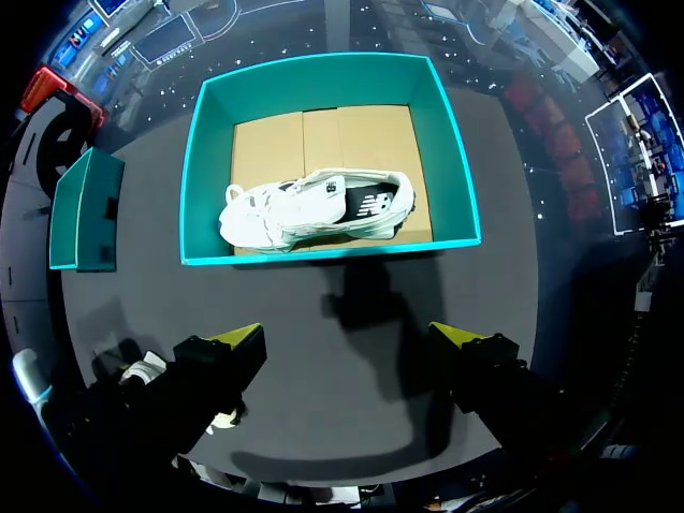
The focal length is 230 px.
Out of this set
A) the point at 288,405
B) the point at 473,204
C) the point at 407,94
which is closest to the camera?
the point at 473,204

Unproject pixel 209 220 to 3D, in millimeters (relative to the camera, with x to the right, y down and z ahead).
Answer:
(-201, -53, 303)

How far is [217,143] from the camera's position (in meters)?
0.31

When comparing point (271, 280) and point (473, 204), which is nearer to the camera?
point (473, 204)

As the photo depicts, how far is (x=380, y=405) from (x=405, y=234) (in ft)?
1.07

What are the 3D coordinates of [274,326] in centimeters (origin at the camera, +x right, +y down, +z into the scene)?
(-11.7, 12.3, 37.2)

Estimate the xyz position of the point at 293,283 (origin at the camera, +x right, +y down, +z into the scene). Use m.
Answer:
(-0.081, 0.046, 0.373)

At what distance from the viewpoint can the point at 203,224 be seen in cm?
28.4

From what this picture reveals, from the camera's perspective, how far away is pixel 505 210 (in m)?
0.38

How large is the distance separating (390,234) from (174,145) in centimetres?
52.0

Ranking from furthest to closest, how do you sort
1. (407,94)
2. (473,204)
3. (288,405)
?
(288,405)
(407,94)
(473,204)

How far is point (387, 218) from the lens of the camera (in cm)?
26.8

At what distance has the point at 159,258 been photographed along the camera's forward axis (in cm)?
37.5

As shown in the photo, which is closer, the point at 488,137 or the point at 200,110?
the point at 200,110

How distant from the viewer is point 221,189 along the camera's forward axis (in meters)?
0.34

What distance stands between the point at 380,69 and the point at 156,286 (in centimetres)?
60.5

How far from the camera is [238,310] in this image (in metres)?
0.37

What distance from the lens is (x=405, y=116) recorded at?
0.37 meters

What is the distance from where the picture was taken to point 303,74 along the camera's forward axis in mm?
273

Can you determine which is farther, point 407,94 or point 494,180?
point 494,180

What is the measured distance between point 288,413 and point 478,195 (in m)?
0.57

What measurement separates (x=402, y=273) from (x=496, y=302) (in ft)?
0.71

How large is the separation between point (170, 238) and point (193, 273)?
0.323 ft
